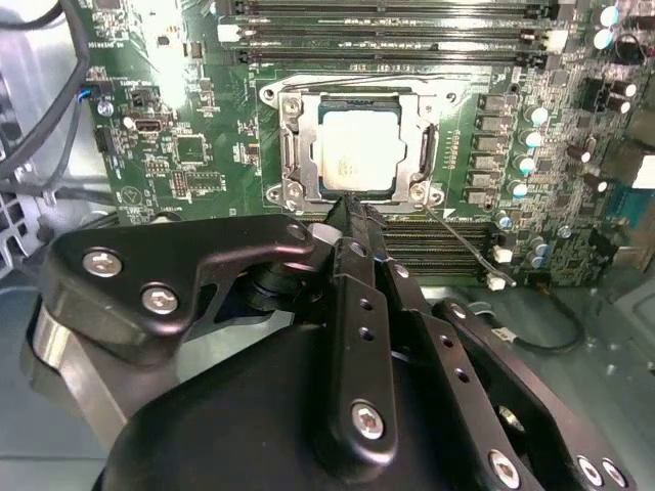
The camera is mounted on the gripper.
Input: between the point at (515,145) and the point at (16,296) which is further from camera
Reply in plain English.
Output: Probably the point at (16,296).
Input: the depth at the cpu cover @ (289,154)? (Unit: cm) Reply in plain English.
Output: Somewhere near 22.0cm.
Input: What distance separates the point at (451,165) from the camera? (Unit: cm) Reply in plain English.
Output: Around 22.7cm.
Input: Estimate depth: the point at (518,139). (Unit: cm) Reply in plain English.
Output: 21.9cm, roughly.
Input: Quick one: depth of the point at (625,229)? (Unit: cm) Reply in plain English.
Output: 23.6cm from the camera.
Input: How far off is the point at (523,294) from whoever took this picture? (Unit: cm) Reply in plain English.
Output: About 26.2cm from the camera.
